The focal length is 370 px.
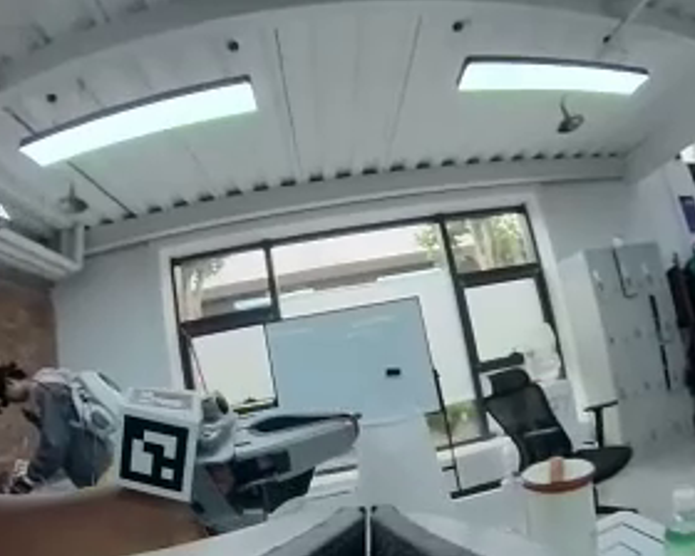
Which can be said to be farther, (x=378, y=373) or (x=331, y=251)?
(x=331, y=251)

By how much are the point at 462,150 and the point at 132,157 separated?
2568 mm

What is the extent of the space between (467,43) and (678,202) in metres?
3.516

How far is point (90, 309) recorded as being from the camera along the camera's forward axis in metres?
3.069

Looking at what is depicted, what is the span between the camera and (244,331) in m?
3.367

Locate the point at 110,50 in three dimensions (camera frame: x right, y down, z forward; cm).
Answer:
(-100.4, -98.9, 137.5)

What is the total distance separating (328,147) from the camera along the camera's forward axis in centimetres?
283.1

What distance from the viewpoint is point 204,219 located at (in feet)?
10.415

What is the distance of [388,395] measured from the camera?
8.619ft

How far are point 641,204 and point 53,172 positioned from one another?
533.9 centimetres

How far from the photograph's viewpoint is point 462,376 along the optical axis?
322.8cm

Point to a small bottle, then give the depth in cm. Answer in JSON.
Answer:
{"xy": [686, 539], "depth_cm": 29.4}

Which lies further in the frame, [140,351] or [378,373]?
[140,351]

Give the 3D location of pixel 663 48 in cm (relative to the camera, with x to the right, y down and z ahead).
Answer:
(204.7, -159.8, 187.5)

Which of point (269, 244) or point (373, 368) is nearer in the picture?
point (373, 368)

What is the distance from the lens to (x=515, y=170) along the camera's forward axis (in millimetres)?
3353

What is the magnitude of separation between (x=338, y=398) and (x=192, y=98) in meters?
2.069

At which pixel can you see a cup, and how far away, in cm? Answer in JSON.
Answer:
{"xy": [559, 480], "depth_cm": 49.7}

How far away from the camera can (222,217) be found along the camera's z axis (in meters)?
3.182
